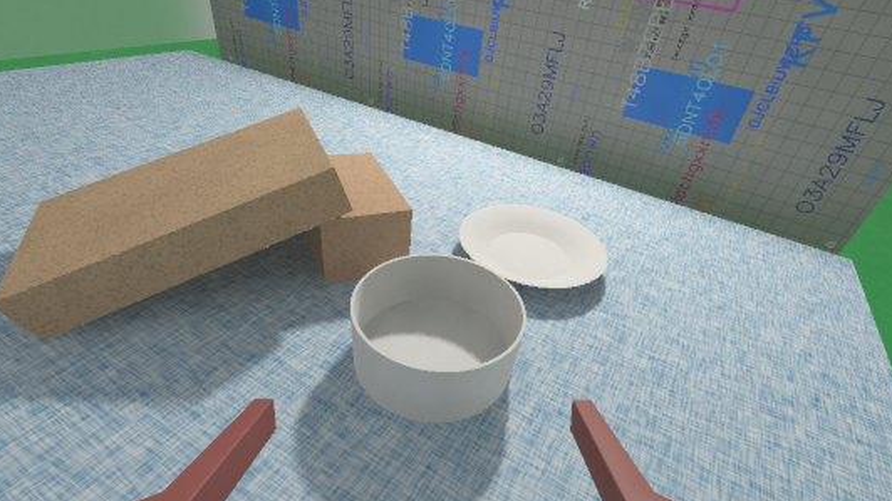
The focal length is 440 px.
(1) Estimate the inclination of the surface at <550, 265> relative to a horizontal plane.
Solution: 0°
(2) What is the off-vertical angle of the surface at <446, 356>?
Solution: 90°
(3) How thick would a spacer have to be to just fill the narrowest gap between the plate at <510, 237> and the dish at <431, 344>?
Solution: 4 centimetres
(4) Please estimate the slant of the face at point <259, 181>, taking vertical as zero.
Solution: 71°
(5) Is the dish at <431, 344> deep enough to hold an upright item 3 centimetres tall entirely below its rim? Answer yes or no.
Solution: yes
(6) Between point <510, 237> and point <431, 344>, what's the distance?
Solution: 19 centimetres
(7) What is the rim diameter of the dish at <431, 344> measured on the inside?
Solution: 12 centimetres
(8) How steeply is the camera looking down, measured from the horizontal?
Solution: 34°
